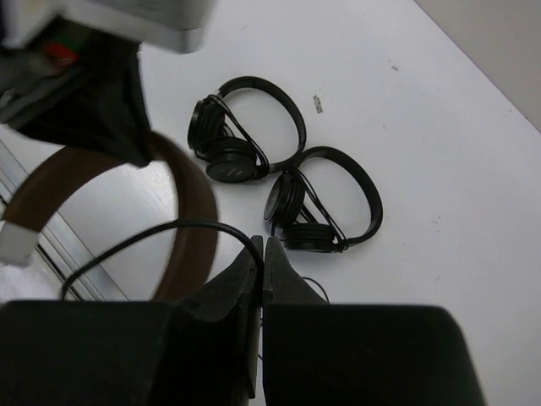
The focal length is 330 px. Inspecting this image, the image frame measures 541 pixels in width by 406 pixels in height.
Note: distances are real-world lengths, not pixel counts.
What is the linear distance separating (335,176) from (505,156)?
321 millimetres

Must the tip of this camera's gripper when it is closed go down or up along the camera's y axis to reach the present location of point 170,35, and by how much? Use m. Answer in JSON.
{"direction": "up", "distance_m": 0.068}

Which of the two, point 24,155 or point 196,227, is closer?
point 196,227

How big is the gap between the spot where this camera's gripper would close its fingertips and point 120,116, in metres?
0.11

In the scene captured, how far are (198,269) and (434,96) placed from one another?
551 mm

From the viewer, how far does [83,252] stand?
40.7cm

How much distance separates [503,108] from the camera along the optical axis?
0.60m

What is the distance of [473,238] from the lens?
0.52 metres

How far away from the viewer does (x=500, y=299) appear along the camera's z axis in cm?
50.1

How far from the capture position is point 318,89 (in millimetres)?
531

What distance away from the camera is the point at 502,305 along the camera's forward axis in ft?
1.64

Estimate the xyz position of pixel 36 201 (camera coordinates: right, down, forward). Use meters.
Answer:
(-0.154, 0.001, 0.209)

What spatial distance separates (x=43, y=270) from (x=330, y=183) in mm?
387

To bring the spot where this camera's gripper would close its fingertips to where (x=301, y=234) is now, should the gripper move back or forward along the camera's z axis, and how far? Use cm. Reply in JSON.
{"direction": "forward", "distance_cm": 25.4}

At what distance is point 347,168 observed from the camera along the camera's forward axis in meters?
0.50

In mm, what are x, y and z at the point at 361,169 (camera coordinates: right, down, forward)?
(122, -45, 486)

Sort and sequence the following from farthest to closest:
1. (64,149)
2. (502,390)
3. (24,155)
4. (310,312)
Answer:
(502,390)
(24,155)
(64,149)
(310,312)

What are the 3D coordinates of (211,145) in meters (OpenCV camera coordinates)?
(-0.083, -0.069, 0.417)

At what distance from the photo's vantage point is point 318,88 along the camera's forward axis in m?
0.53

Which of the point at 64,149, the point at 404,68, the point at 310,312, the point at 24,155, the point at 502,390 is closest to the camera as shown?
the point at 310,312

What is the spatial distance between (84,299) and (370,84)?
52.4 centimetres

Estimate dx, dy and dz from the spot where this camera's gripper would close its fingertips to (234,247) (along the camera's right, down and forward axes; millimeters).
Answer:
(-52, 43, 294)

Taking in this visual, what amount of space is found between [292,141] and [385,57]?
242 millimetres

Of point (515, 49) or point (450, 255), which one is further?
point (515, 49)

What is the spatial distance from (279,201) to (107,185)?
0.23 m

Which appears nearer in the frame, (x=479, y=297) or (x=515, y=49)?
(x=479, y=297)

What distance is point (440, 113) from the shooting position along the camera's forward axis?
0.57 metres
